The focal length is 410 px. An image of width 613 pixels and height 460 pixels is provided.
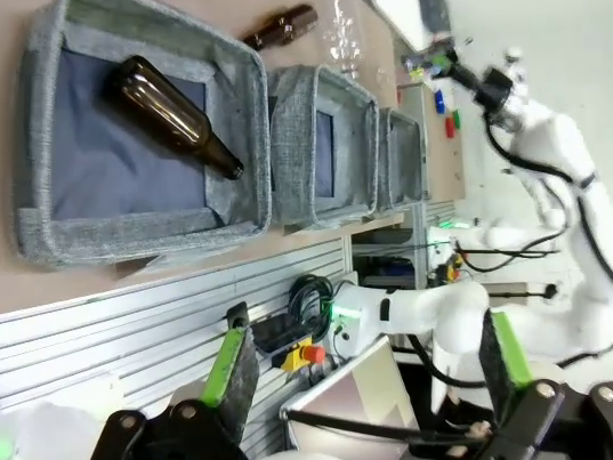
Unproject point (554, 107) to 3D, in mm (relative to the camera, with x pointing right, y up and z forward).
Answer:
(1991, 961, 2802)

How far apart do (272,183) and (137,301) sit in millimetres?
263

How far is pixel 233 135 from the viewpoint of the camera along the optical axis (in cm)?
50.5

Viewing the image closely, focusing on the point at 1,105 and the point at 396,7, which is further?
the point at 396,7

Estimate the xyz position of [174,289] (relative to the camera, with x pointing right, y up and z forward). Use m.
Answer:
(-0.210, -0.095, 0.631)

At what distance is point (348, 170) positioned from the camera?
0.793 meters

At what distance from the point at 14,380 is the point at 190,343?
0.313 m

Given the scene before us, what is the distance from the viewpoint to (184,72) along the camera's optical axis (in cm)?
44.5

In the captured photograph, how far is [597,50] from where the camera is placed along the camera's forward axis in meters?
2.468

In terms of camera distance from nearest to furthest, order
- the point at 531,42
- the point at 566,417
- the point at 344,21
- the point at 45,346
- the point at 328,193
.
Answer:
the point at 566,417 → the point at 45,346 → the point at 328,193 → the point at 344,21 → the point at 531,42

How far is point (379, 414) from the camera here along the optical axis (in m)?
1.102

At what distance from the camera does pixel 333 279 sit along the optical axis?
1117mm

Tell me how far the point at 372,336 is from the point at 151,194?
2.585 ft

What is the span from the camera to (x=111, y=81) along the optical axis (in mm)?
348

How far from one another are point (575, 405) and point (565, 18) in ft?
11.501

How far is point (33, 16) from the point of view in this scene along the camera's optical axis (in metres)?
0.281

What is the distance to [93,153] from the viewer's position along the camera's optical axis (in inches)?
13.80

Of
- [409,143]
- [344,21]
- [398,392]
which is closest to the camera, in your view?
[344,21]

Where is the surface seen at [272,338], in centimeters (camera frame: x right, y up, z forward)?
(-5.9, -18.9, 70.2)

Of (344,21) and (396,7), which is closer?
(344,21)

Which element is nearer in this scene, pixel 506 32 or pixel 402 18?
pixel 402 18

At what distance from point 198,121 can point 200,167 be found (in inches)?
3.09

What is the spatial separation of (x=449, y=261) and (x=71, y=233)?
81.17 inches
